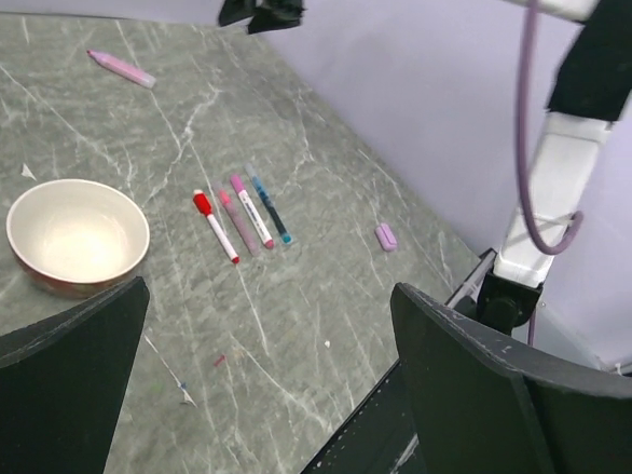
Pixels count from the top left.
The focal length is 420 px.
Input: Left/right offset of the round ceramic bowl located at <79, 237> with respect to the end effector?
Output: That's 201 mm left.
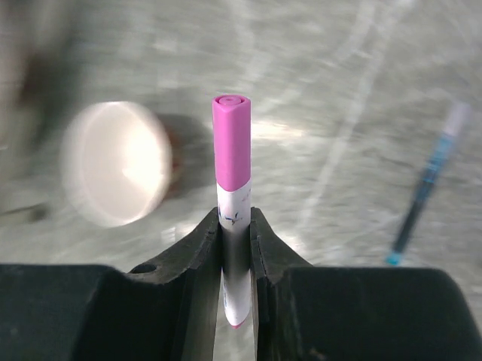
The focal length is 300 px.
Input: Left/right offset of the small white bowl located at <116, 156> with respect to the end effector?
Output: That's 138 mm left.
